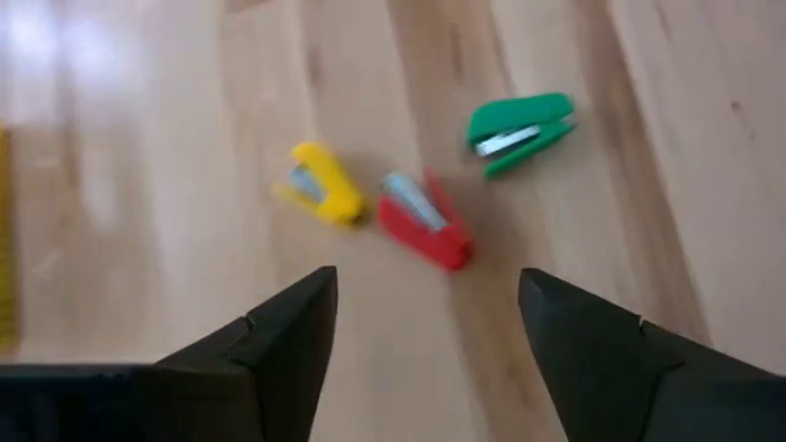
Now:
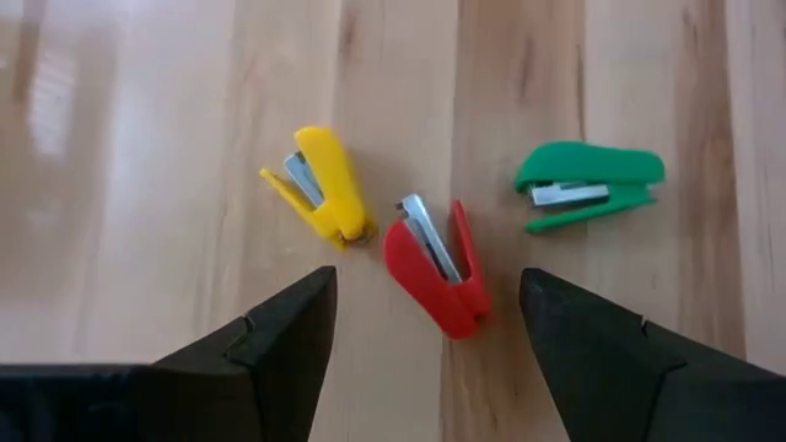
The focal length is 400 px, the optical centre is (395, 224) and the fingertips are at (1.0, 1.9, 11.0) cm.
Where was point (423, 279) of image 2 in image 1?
[415, 234]
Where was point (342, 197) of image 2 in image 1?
[337, 189]
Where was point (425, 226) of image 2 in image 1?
[406, 194]
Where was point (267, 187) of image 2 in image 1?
[279, 199]
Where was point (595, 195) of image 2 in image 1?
[528, 135]
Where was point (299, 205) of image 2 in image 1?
[307, 205]
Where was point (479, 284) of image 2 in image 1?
[460, 224]
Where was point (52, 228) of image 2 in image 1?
[125, 278]
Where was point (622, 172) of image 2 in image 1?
[542, 113]
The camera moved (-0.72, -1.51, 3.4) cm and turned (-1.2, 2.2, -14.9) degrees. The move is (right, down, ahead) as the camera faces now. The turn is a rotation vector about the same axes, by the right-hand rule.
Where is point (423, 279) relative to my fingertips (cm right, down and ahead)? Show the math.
Match in image 1: (415, 234)
Lens distortion: small
With the camera's turn undone = (415, 234) rotated by (1.2, -2.2, 14.9) degrees = (398, 229)
Parallax in y = 229 - 279 = -50 px
Pixels from centre = 229 - 224 = 5 px
Depth = (focal length * move down - pixels from centre * move ahead) / parallax = (400 * (-1.51) - 5 * 3.4) / (-50) = (-604 - 17) / (-50) = -621 / (-50) = 12.4 cm
Right of the camera = (x - centre x) * depth / focal length = (423 - 395) * 12.4 / 400 = 0.9 cm
Down from the camera = (y - centre y) * depth / focal length = (279 - 224) * 12.4 / 400 = 1.7 cm
Offset = (right, down, depth) - fingertips = (0.9, 1.7, 12.4) - (1.0, 1.9, 11.0) = (-0.1, -0.2, 1.4) cm
Between the fingers? maybe
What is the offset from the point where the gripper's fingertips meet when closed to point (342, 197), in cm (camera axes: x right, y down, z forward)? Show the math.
Match in image 1: (337, 189)
Lens distortion: small
With the camera's turn undone = (337, 189) rotated by (1.2, -2.2, 14.9) degrees = (333, 165)
Parallax in y = 165 - 197 = -32 px
Pixels from centre = 165 - 224 = -59 px
Depth = (focal length * move down - pixels from centre * move ahead) / parallax = (400 * (-1.51) - (-59) * 3.4) / (-32) = (-604 - (-200.6)) / (-32) = -403.4 / (-32) = 12.6 cm
Right of the camera = (x - centre x) * depth / focal length = (342 - 395) * 12.6 / 400 = -1.7 cm
Down from the camera = (y - centre y) * depth / focal length = (197 - 224) * 12.6 / 400 = -0.9 cm
Offset = (right, down, depth) - fingertips = (-1.7, -0.9, 12.6) - (1.0, 1.9, 11.0) = (-2.7, -2.8, 1.6) cm
Between the fingers? no
